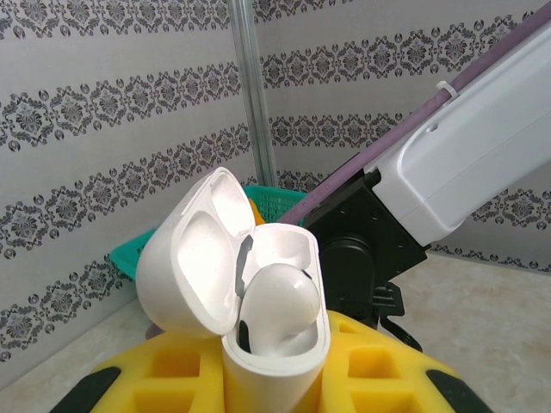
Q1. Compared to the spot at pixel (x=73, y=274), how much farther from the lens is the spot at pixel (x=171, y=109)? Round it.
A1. 11 centimeters

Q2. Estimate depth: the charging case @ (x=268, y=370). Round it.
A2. 6 centimeters

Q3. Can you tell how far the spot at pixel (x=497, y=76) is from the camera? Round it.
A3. 16 centimeters

